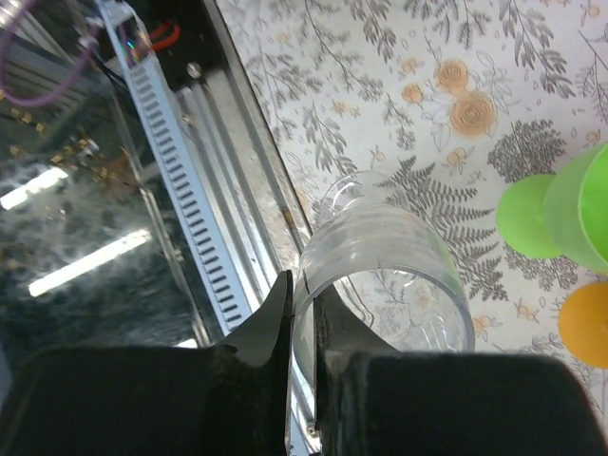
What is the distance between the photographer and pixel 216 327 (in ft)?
1.309

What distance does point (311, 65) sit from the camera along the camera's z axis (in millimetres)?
373

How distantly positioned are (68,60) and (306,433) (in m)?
0.503

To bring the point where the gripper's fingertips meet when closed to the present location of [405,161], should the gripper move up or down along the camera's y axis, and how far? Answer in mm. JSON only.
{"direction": "up", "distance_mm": 86}

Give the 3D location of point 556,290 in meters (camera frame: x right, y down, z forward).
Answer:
(0.220, 0.051, 0.326)

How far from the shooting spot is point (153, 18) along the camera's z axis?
0.393 meters

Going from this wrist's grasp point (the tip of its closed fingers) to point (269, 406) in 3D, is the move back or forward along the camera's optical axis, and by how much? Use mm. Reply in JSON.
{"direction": "back", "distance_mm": 95}

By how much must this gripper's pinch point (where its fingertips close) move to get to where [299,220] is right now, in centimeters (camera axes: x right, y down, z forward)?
(-0.7, -3.0, 22.8)

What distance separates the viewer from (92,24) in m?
0.429

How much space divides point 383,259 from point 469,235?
251mm

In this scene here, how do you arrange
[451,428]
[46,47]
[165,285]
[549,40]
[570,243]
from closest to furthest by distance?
[451,428] → [570,243] → [549,40] → [165,285] → [46,47]

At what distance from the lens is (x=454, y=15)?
0.342m

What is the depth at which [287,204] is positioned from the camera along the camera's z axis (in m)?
0.380

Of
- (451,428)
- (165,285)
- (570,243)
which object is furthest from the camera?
(165,285)

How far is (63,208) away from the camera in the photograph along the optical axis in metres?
0.443

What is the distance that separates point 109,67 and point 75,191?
0.150 m

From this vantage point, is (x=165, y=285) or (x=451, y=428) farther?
(x=165, y=285)

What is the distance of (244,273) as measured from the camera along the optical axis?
391 millimetres

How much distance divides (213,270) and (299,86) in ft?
0.693

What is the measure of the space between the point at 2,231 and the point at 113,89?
0.233 m

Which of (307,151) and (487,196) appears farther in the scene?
(307,151)

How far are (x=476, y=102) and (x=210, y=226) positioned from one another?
0.949 ft

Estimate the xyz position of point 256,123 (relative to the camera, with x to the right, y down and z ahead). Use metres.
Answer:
(-0.054, -0.114, 0.387)

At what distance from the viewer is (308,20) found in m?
0.374

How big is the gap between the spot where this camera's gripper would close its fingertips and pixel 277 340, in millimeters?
68

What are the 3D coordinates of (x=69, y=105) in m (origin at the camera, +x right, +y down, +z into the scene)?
(-0.284, -0.151, 0.439)

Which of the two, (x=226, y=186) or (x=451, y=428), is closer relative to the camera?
(x=451, y=428)
